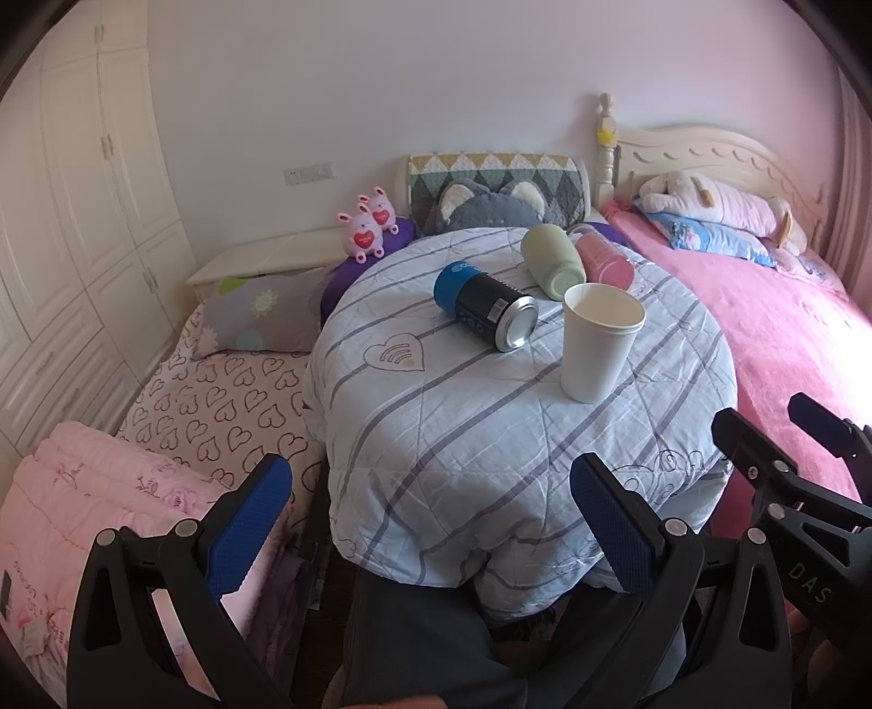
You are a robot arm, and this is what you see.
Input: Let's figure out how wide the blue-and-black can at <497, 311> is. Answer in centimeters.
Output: I'd estimate 6 cm.
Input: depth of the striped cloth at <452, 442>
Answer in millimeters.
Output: The striped cloth at <452, 442> sits about 271 mm away.
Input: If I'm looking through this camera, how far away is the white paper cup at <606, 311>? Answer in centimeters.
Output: Looks like 26 cm.
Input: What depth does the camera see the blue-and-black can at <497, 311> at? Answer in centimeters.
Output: Maybe 32 cm.
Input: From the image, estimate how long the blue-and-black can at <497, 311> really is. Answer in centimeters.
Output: Estimated 12 cm.
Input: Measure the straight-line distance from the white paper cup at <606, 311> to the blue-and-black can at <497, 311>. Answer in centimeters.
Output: I get 11 cm.
